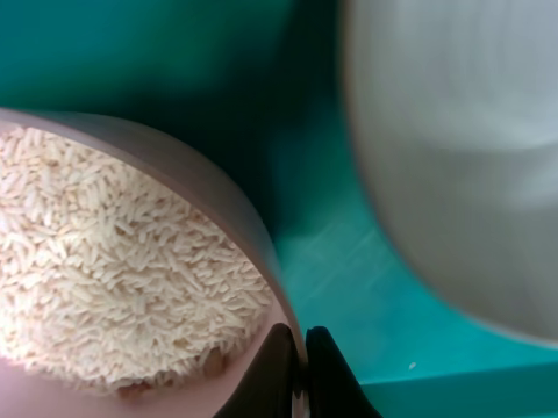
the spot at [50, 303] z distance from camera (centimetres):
11.8
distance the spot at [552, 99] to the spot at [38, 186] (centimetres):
14.1
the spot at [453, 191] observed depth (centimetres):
10.2
